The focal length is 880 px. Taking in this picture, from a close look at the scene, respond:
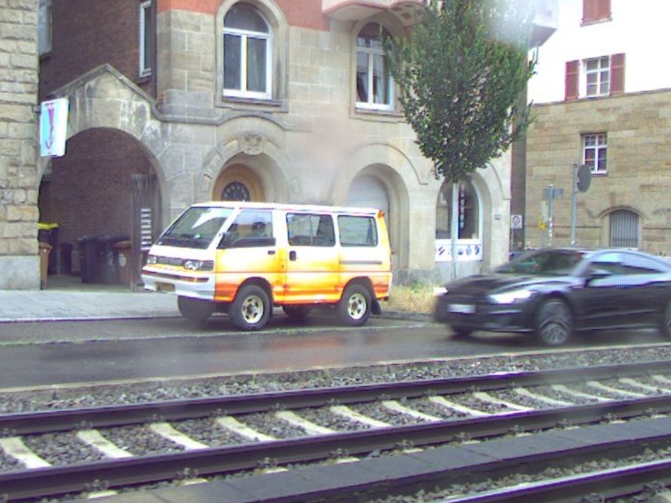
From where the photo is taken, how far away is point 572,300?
14.1 metres

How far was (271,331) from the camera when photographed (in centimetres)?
1377

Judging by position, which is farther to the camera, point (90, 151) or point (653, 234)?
point (653, 234)

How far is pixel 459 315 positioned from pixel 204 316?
4.03m

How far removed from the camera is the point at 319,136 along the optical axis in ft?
68.1

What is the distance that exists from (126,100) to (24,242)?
3.50 metres

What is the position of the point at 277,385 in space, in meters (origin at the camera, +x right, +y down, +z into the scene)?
(-0.58, 1.25, 8.56)

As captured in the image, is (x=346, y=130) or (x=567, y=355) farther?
(x=346, y=130)

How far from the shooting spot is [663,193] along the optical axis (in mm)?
39655

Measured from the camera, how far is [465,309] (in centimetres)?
1439

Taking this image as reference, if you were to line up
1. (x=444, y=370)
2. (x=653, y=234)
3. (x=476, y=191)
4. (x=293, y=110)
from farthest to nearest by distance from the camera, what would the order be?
(x=653, y=234) → (x=476, y=191) → (x=293, y=110) → (x=444, y=370)

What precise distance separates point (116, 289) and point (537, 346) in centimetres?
818

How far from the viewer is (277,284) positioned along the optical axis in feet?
46.2

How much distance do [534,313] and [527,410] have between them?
18.5 feet

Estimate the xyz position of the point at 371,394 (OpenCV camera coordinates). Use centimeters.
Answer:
(32, 135, 885)

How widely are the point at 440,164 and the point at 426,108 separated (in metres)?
1.38

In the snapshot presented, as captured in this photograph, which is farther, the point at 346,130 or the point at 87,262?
the point at 346,130

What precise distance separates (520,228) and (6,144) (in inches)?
1284

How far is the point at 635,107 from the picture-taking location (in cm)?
4048

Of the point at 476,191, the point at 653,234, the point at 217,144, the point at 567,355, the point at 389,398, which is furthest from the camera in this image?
the point at 653,234

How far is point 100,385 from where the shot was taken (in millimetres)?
7742

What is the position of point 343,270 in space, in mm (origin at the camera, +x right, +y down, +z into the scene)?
(94, 312, 15024)

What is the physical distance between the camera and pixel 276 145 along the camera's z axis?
65.0ft
